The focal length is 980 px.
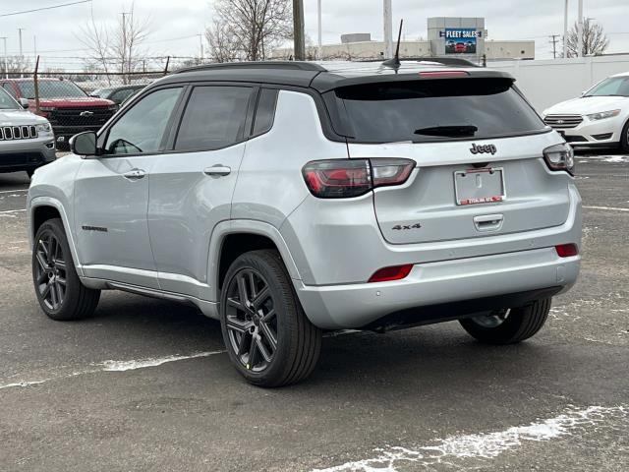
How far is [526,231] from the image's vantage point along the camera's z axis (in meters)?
5.03

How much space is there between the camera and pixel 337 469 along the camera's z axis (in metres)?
4.01

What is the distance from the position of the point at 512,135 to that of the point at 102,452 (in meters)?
2.58

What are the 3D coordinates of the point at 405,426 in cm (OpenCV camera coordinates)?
(42, 88, 454)

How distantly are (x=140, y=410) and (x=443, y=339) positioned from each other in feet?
7.16

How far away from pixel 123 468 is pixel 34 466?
39 cm

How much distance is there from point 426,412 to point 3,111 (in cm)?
1331

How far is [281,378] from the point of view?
505cm

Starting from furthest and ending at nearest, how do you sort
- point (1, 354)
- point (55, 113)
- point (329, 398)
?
point (55, 113) > point (1, 354) > point (329, 398)

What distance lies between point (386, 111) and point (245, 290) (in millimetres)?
1221

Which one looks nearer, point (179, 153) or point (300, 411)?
point (300, 411)

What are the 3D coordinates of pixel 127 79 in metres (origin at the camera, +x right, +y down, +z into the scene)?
(-8.85, -7.41, 46.25)

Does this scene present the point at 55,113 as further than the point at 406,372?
Yes

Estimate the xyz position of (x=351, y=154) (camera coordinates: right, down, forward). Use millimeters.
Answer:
(176, -388, 4680)

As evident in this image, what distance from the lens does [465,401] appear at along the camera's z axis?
4.89m

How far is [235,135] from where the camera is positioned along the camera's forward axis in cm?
542

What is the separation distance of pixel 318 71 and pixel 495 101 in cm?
97

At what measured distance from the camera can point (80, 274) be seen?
670 cm

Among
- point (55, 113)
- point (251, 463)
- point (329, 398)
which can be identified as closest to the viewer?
point (251, 463)

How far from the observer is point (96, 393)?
17.0 ft

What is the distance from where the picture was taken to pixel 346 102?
16.2ft

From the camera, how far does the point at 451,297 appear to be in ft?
15.6

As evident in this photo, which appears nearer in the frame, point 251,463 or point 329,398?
point 251,463
